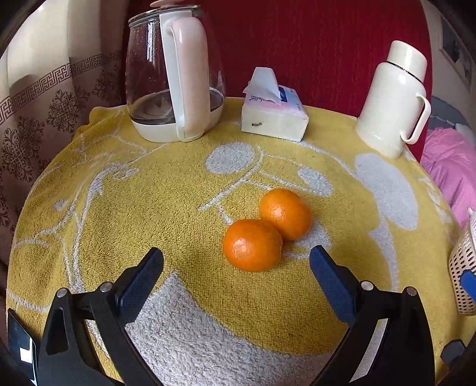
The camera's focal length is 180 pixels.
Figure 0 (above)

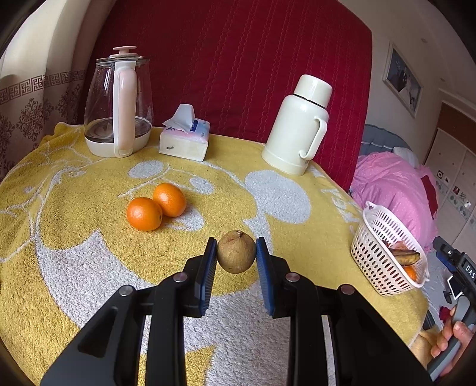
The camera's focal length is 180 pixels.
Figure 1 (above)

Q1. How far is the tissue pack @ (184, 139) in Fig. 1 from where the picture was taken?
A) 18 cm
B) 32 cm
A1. B

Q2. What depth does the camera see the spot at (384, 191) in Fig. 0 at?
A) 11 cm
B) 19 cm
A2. B

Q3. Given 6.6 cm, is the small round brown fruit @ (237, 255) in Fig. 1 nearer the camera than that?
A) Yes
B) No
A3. B

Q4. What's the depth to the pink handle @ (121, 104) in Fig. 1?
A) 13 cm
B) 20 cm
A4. B

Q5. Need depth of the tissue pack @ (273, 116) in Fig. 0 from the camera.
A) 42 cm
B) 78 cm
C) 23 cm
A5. C

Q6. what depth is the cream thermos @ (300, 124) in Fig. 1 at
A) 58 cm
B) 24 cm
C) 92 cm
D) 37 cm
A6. D

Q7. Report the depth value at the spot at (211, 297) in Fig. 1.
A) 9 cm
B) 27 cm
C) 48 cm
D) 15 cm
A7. D

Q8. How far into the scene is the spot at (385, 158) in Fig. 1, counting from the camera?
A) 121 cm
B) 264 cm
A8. A

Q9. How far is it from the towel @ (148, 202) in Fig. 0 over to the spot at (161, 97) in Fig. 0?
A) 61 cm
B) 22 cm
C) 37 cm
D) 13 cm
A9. D

